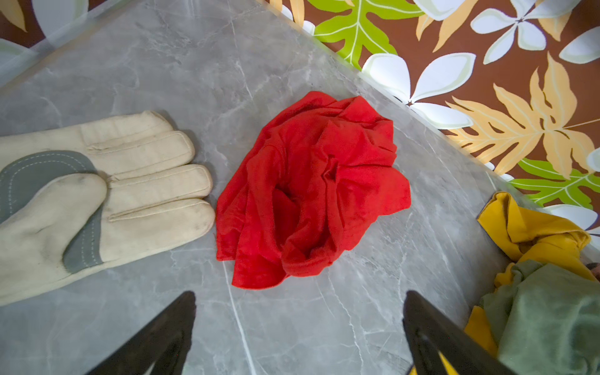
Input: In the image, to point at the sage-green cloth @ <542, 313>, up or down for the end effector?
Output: down
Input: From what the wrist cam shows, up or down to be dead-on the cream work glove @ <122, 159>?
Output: up
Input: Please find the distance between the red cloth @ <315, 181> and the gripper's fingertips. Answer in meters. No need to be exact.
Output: 0.12
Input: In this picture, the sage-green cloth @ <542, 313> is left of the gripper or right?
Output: right
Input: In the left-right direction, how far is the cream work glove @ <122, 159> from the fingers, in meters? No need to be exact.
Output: left: 0.17
